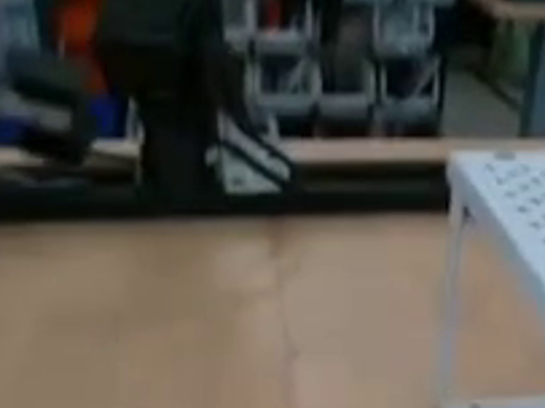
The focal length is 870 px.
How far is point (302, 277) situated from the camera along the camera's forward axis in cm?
57.9

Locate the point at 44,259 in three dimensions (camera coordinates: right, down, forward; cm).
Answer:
(-14.6, 3.8, 60.7)

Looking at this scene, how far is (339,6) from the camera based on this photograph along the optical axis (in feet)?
7.296

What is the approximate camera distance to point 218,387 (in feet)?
1.503

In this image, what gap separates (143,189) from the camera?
0.666 m

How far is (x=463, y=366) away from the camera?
1.544 ft

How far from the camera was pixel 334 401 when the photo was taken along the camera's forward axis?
0.444m

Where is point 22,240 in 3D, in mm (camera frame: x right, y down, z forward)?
(-166, 27, 635)

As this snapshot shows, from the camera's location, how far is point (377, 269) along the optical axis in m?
0.591

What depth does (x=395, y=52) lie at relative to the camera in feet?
7.411

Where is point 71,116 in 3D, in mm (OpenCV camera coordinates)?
(-84, -36, 406)

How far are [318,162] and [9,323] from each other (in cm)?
28.8

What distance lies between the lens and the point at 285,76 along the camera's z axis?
90.07 inches
